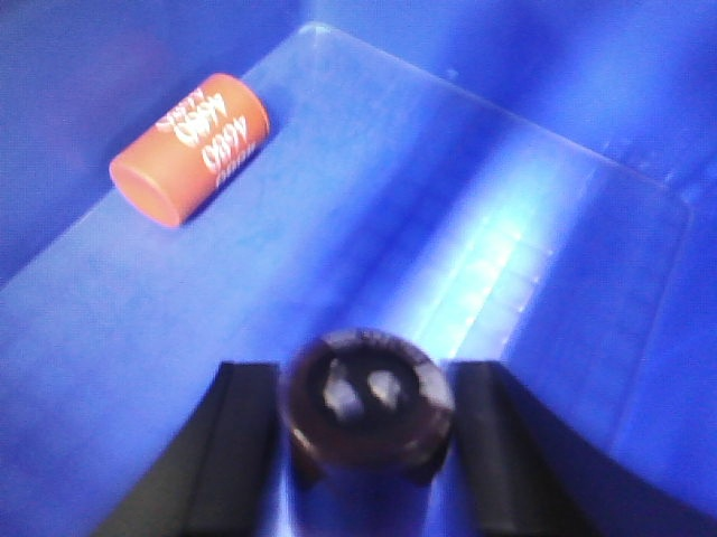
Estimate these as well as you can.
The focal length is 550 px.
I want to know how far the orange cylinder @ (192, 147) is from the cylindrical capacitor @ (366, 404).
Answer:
25 cm
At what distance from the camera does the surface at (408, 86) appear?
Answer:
40 cm
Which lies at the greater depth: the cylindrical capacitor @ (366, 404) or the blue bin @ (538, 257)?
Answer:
The blue bin
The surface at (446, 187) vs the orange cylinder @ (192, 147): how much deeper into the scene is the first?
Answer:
5 cm
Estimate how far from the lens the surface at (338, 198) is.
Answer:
35 cm
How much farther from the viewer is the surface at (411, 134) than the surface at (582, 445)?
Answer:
29 cm
